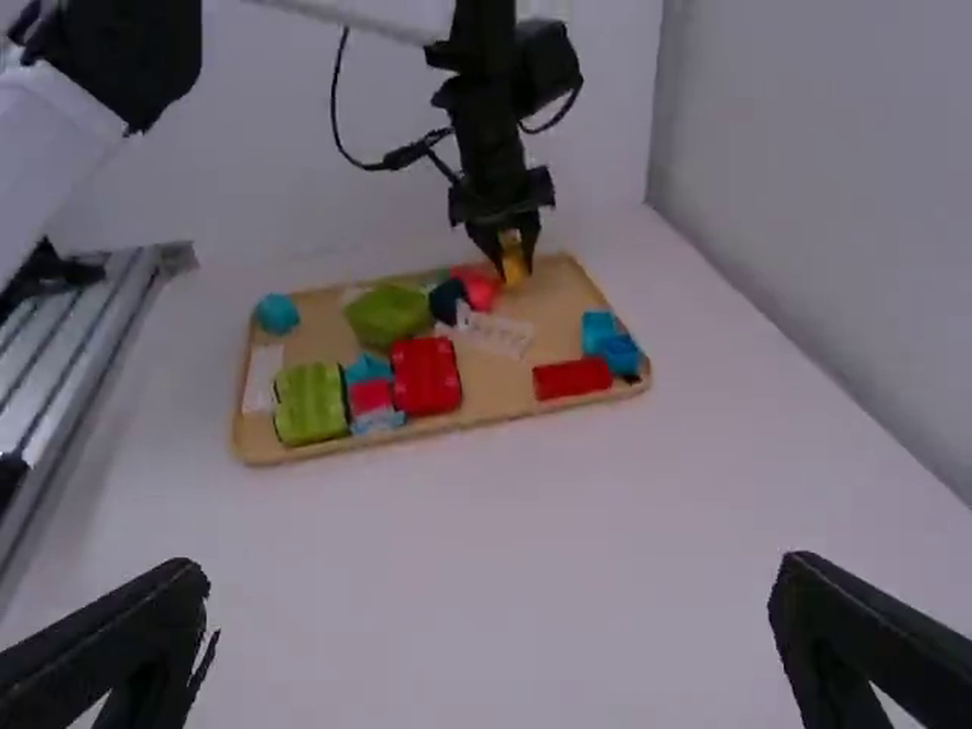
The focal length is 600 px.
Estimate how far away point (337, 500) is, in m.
0.455
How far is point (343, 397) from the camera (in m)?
0.514
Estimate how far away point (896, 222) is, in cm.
47.0
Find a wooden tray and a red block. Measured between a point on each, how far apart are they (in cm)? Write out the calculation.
Wooden tray: pixel (558, 295), depth ~ 66.5 cm
Red block: pixel (585, 375), depth ~ 52.5 cm
Difference across the image ~ 8.9 cm
Depth difference = 66.5 - 52.5 = 14.0 cm
Straight-line distance = sqrt(difference across the image**2 + depth difference**2) = sqrt(8.9**2 + 14.0**2) = 16.6 cm
